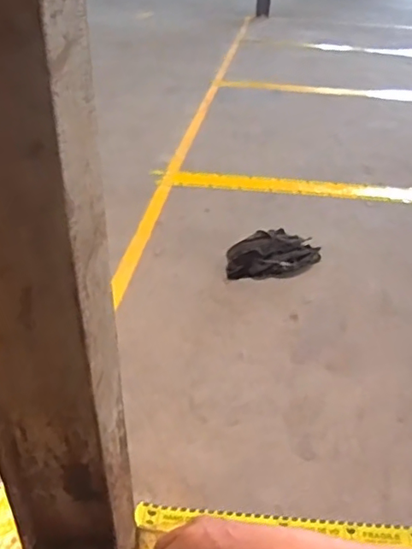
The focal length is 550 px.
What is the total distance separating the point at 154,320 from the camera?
54.39 inches

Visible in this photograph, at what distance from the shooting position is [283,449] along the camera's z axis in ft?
3.488

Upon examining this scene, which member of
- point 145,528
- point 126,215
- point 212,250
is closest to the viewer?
point 145,528

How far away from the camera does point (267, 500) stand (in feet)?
3.189

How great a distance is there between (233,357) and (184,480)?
1.144ft

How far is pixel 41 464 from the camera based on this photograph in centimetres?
78.4

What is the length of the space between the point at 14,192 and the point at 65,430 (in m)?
0.335

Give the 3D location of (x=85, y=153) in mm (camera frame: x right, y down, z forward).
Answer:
(-108, -111, 509)

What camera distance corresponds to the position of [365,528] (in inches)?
36.36

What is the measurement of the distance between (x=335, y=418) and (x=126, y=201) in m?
1.113

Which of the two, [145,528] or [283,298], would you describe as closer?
[145,528]

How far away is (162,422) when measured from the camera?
1124mm

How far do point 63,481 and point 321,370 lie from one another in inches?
25.42

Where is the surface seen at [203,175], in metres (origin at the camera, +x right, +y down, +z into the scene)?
(-0.004, -0.388, 2.147)

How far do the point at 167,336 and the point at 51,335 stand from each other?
2.348 feet

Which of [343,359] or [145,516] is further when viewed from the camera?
[343,359]

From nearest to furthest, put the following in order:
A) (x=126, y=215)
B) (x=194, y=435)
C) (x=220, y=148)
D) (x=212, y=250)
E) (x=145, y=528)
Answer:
1. (x=145, y=528)
2. (x=194, y=435)
3. (x=212, y=250)
4. (x=126, y=215)
5. (x=220, y=148)

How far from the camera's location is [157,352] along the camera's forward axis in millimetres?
1297

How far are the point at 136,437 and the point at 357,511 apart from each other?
1.427 feet

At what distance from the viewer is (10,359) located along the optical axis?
26.96 inches

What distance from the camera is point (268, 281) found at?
1531 millimetres

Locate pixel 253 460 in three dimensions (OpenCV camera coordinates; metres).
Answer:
(0.094, 0.356, 1.044)

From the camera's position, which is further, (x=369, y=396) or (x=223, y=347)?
(x=223, y=347)
